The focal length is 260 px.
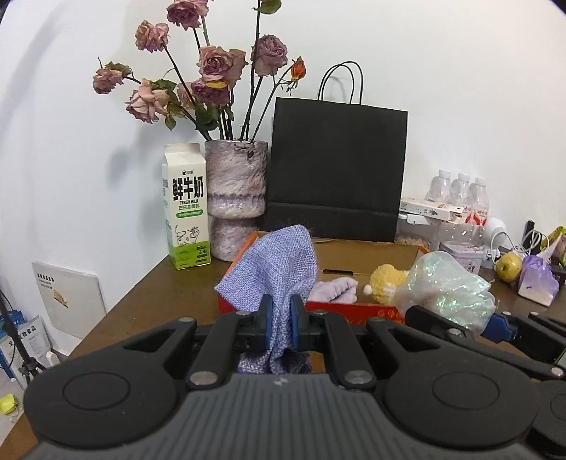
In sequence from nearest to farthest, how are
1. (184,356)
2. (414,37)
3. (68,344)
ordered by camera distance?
(184,356)
(414,37)
(68,344)

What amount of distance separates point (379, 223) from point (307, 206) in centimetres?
14.3

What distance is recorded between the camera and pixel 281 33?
1.576 ft

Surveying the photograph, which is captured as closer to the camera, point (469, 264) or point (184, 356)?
point (184, 356)

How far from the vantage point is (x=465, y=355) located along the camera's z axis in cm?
5.8

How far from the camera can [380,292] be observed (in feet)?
1.166

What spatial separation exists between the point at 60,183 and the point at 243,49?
0.688m

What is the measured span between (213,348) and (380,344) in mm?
53

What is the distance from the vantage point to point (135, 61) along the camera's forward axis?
50.6 cm

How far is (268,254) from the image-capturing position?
18.5cm

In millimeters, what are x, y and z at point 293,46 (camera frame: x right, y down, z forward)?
(28, -434, 490)

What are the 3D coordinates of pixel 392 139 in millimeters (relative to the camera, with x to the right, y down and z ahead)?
(205, -178, 434)

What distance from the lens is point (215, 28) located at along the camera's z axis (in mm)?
479

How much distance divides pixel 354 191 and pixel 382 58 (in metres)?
0.348

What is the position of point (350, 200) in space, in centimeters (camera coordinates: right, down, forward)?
(12.9, -6.6, 48.1)

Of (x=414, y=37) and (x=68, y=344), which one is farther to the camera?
(x=68, y=344)

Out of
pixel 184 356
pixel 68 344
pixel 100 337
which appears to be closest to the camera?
pixel 184 356

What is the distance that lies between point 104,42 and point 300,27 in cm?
56.7

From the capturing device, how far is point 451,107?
1.646 feet

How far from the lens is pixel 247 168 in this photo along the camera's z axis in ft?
1.536

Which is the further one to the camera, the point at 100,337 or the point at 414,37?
the point at 414,37

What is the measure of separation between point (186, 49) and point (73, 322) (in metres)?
1.048

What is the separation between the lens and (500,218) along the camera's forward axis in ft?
1.880
